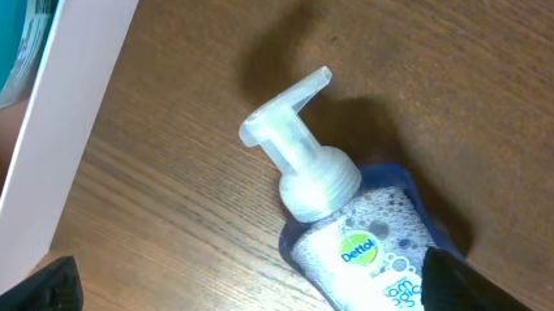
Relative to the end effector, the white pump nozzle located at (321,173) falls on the right.
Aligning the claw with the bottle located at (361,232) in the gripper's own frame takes 62 millimetres to the right and 63 millimetres down.
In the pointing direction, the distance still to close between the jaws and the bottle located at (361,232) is 95 millimetres.
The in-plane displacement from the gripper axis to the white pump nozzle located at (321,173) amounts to 43 millimetres to the right and 39 millimetres down.
